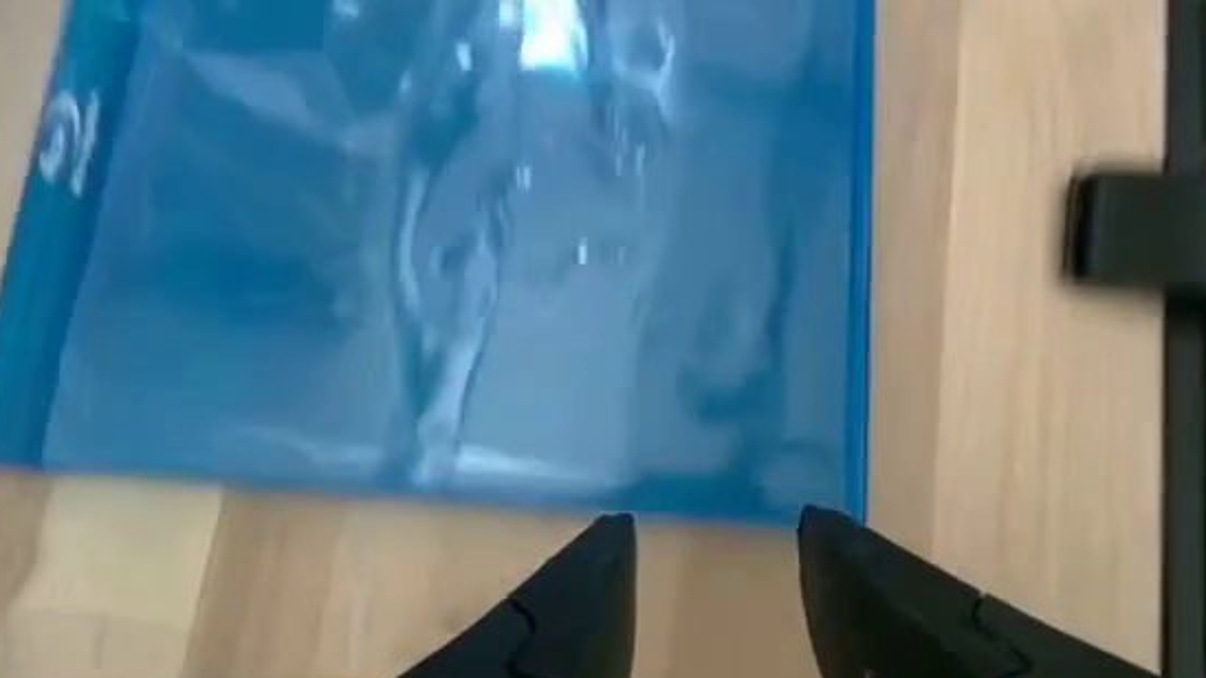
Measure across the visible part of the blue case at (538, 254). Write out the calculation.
Physical size ≈ 17.1 cm
Endpoints: (11, 245), (869, 260)
Size in the image = √((869 - 11)² + (260 - 245)²) = 858 px
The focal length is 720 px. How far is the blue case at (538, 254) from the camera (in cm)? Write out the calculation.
Distance = focal length · physical size / size in the image = 720 · 17.1 / 858 = 14.3 cm
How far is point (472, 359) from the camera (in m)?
0.137
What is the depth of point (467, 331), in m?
0.138
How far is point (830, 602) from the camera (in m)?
0.092
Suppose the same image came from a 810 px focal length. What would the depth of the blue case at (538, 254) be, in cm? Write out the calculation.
Distance = focal length · physical size / size in the image = 810 · 17.1 / 858 = 16.1 cm
